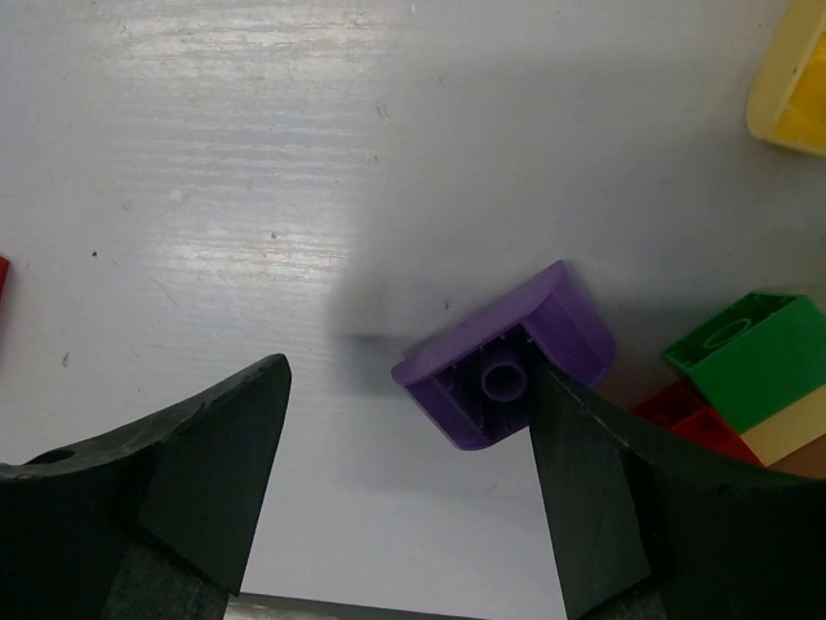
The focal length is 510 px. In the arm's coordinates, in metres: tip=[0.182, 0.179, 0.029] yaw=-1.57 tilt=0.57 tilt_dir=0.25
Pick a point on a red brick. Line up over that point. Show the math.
Red brick: pixel (692, 420)
Going straight down, the gripper lands at: (412, 354)
Error right in the picture ≈ 0.077 m
Error up in the picture ≈ -0.003 m
Picture right, in the arm's axes = (cos(yaw), sin(yaw)) = (cos(-1.57), sin(-1.57)) = (0.001, -1.000)
Picture up, in the arm's axes = (-sin(yaw), cos(yaw)) = (1.000, 0.001)
Move = error right × picture right + error up × picture up = 0.077 × (0.001, -1.000) + (-0.003) × (1.000, 0.001) = (-0.003, -0.077) m
Target = tip + move = (0.182, 0.179) + (-0.003, -0.077) = (0.179, 0.102) m
Distance to move = √((-0.003)² + (-0.077)²) = 0.077 m
Lined up before moving (within 0.02 m)? 0.077 ≥ 0.02, so no
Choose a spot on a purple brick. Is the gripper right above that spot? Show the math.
Purple brick: pixel (506, 372)
Going straight down, the gripper lands at: (412, 354)
Error right in the picture ≈ 0.029 m
Error up in the picture ≈ -0.002 m
Picture right, in the arm's axes = (cos(yaw), sin(yaw)) = (cos(-1.57), sin(-1.57)) = (0.001, -1.000)
Picture up, in the arm's axes = (-sin(yaw), cos(yaw)) = (1.000, 0.001)
Move = error right × picture right + error up × picture up = 0.029 × (0.001, -1.000) + (-0.002) × (1.000, 0.001) = (-0.002, -0.029) m
Target = tip + move = (0.182, 0.179) + (-0.002, -0.029) = (0.180, 0.150) m
Distance to move = √((-0.002)² + (-0.029)²) = 0.029 m
Lined up (within 0.02 m)? 0.029 ≥ 0.02, so no
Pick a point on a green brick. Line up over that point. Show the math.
Green brick: pixel (749, 355)
Going straight down, the gripper lands at: (412, 354)
Error right in the picture ≈ 0.086 m
Error up in the picture ≈ 0.016 m
Picture right, in the arm's axes = (cos(yaw), sin(yaw)) = (cos(-1.57), sin(-1.57)) = (0.001, -1.000)
Picture up, in the arm's axes = (-sin(yaw), cos(yaw)) = (1.000, 0.001)
Move = error right × picture right + error up × picture up = 0.086 × (0.001, -1.000) + 0.016 × (1.000, 0.001) = (0.016, -0.086) m
Target = tip + move = (0.182, 0.179) + (0.016, -0.086) = (0.198, 0.093) m
Distance to move = √(0.016² + (-0.086)²) = 0.087 m
Lined up before moving (within 0.02 m)? 0.087 ≥ 0.02, so no
